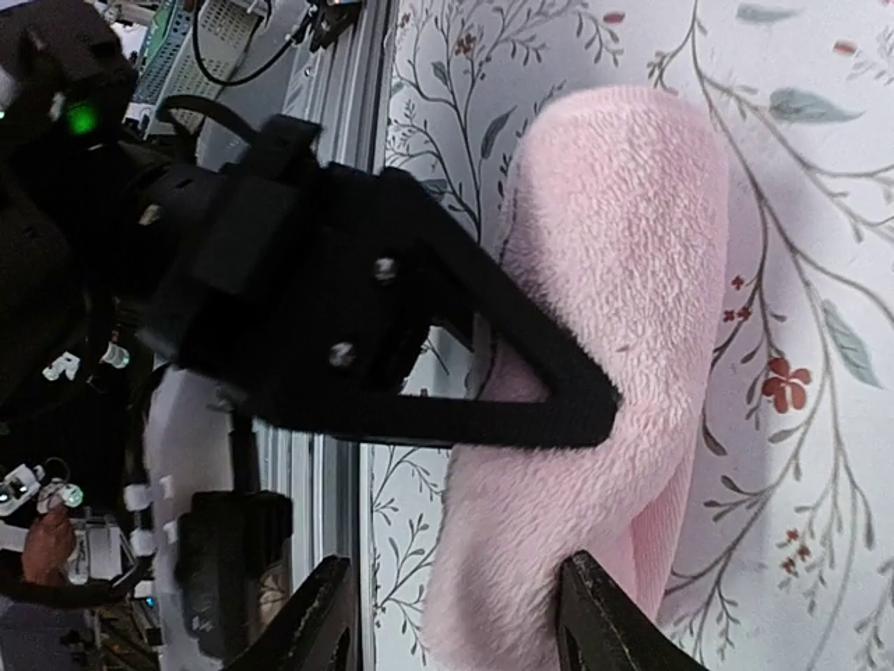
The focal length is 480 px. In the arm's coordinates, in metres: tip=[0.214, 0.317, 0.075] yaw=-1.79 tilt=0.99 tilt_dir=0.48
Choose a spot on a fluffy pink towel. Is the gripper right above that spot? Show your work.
Fluffy pink towel: at (616, 208)
Spot straight below the gripper: (482, 568)
Error right in the picture ≈ 0.036 m
Error up in the picture ≈ 0.079 m
Picture right, in the arm's axes = (cos(yaw), sin(yaw)) = (cos(-1.79), sin(-1.79)) = (-0.217, -0.976)
Picture up, in the arm's axes = (-sin(yaw), cos(yaw)) = (0.976, -0.217)
Move = error right × picture right + error up × picture up = 0.036 × (-0.217, -0.976) + 0.079 × (0.976, -0.217) = (0.069, -0.052) m
Goal = tip + move = (0.214, 0.317) + (0.069, -0.052) = (0.283, 0.265) m
Length of the move = √(0.069² + (-0.052)²) = 0.086 m
Lined up (within 0.02 m)? 0.086 ≥ 0.02, so no
